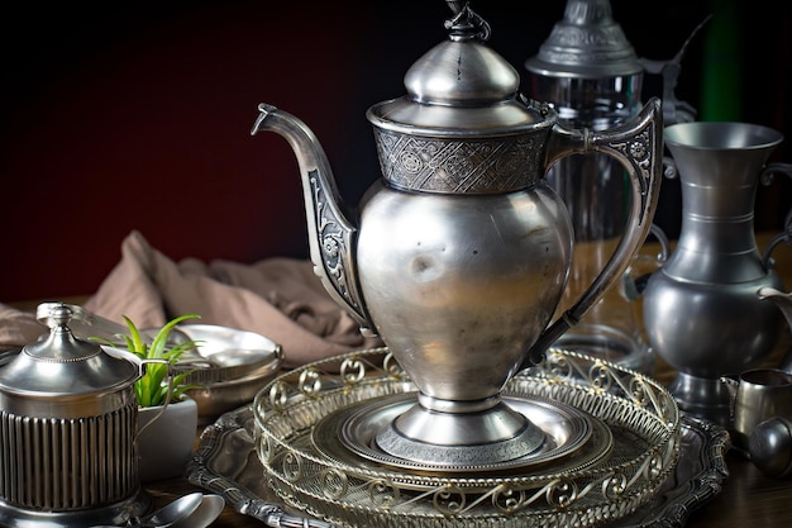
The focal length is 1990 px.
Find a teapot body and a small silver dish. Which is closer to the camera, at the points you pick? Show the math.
Teapot body: pixel (463, 280), depth ≈ 118.4 cm
Small silver dish: pixel (208, 362), depth ≈ 142.8 cm
Depths: 118.4 < 142.8
Answer: teapot body
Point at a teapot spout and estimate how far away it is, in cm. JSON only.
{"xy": [321, 214], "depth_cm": 124.1}
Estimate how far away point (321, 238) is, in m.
1.241
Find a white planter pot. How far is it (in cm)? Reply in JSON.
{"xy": [166, 440], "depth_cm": 128.8}
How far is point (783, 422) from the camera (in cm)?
128.5
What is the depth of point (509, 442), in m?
1.245
